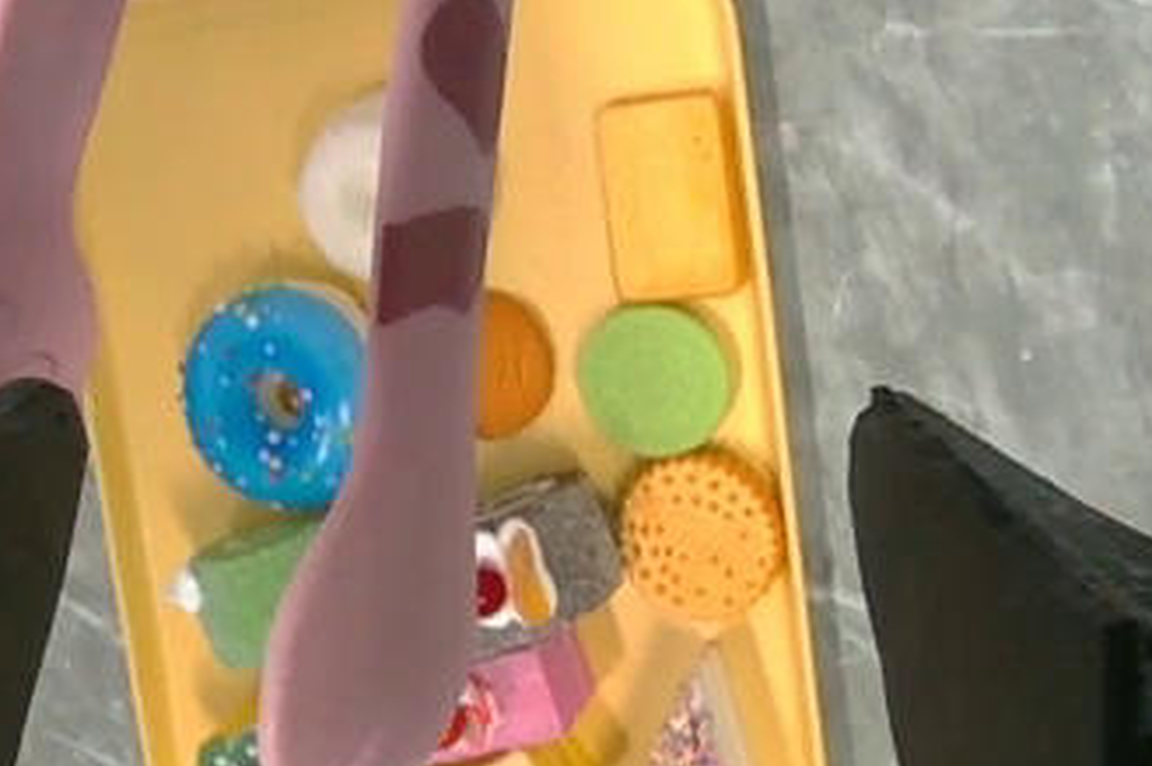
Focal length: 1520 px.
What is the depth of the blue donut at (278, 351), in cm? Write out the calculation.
True size ≈ 6.6 cm
Edges: (273, 285), (273, 505)
Apparent size = 505 - 285 = 220 px
Distance = focal length · true size / apparent size = 1520 · 6.6 / 220 = 45.6 cm
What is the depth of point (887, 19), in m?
0.408
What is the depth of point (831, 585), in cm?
43.3
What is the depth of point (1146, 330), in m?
0.398
